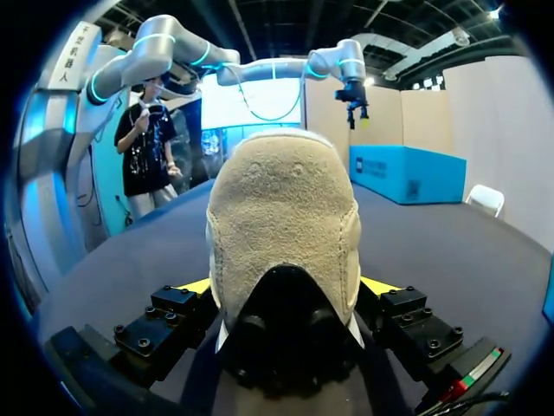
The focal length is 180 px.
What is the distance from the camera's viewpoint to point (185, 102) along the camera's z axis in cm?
188.5

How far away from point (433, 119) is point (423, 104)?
0.242 m

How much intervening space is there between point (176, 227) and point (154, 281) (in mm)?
162

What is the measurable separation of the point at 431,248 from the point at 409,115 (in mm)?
2653

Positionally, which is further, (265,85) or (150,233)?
(265,85)

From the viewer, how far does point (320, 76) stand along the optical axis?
0.592 metres

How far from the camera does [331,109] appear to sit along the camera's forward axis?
184.6cm

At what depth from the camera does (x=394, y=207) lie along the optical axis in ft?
1.193

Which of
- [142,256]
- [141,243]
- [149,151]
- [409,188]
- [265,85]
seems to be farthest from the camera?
[265,85]

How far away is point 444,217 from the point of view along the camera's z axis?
0.288 meters

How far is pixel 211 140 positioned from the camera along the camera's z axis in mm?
1969

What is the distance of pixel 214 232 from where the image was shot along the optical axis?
58 mm

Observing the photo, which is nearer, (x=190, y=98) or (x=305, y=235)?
(x=305, y=235)

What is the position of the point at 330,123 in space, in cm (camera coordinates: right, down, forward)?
(47.4, -103.8, 189.4)

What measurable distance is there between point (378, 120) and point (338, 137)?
73.1 cm

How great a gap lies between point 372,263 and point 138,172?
1.357 meters

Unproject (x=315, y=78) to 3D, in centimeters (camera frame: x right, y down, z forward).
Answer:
(11.1, -56.9, 61.2)

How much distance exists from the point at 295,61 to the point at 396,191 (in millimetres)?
622

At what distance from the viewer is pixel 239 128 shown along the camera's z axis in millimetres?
1933

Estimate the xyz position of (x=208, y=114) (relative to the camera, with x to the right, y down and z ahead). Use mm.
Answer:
(-851, -1031, 1576)

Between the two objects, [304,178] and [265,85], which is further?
[265,85]

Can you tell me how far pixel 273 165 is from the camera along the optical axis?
0.052 m

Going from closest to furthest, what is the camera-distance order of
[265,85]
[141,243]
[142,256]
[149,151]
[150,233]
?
[142,256]
[141,243]
[150,233]
[149,151]
[265,85]
